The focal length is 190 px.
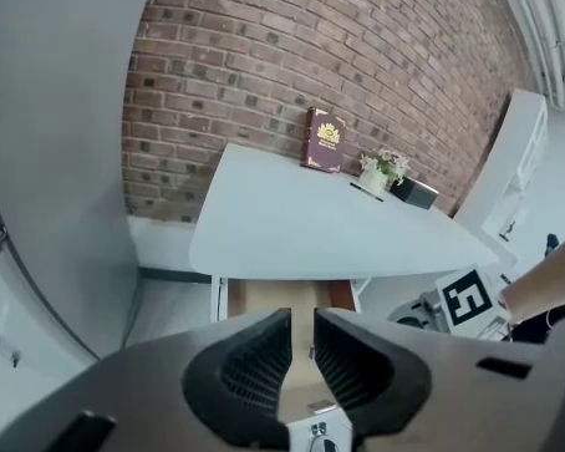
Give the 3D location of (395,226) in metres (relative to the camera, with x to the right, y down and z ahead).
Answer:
(0.303, 0.003, 0.457)

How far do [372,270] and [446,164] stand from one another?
3.988 feet

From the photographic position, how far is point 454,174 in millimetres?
996

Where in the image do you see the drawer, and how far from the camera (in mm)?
(274, 299), 443 mm

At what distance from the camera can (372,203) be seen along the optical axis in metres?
0.554

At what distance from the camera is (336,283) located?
47.3 centimetres

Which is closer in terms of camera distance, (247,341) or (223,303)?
(247,341)

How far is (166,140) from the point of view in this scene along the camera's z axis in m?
0.590

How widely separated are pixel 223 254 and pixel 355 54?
81.8 cm

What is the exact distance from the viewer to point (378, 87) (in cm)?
60.7

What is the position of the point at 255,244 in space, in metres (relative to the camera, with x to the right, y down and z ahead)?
(-0.035, 0.025, 0.246)

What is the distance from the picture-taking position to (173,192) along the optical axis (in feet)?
2.341

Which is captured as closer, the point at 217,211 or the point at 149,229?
the point at 217,211

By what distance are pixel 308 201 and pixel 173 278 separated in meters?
0.891

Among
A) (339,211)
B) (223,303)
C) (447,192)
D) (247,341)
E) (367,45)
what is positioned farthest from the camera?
(447,192)

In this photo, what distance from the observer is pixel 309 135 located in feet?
1.988

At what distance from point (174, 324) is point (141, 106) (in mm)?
901

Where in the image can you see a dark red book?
(322, 140)

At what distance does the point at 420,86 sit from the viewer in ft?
2.010
